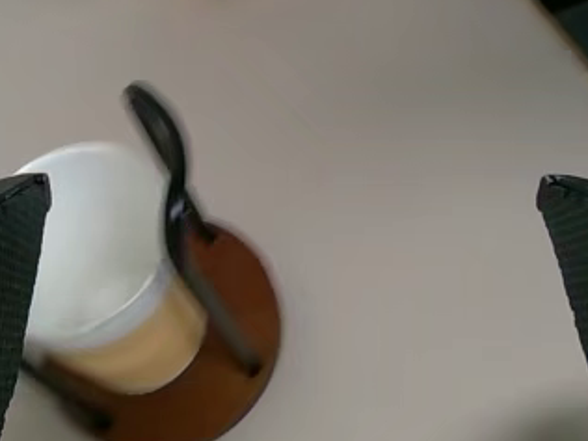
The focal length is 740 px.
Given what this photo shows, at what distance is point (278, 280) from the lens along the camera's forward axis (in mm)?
325

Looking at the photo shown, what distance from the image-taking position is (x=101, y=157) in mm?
241

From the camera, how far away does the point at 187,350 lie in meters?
0.287

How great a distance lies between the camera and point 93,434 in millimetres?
297

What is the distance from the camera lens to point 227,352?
11.91 inches

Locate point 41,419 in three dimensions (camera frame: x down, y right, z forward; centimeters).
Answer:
(8.5, -10.7, 30.9)

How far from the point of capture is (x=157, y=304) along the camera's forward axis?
23.3cm

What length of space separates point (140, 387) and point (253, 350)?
0.153 ft

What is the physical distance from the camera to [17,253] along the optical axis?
0.295 ft

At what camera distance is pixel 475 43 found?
37.0 cm

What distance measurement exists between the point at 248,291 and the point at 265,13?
163 millimetres

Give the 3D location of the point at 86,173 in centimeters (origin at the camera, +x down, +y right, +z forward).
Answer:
(-1.6, -7.1, 24.6)

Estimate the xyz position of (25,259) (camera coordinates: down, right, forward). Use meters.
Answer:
(0.005, -0.035, 0.093)

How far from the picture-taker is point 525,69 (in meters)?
0.360
